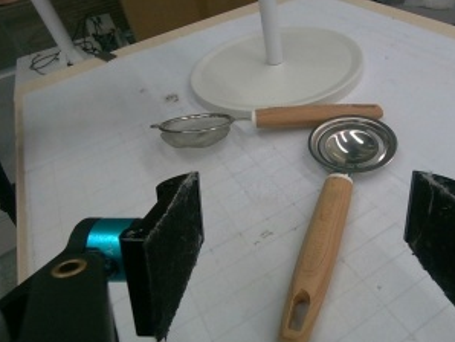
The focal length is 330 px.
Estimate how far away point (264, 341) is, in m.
0.186
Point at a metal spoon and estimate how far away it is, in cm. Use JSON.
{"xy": [351, 142], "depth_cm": 27.6}
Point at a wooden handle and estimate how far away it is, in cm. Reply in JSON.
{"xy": [318, 254], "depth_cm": 20.0}
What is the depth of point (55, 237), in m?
0.265
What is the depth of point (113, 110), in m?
0.395
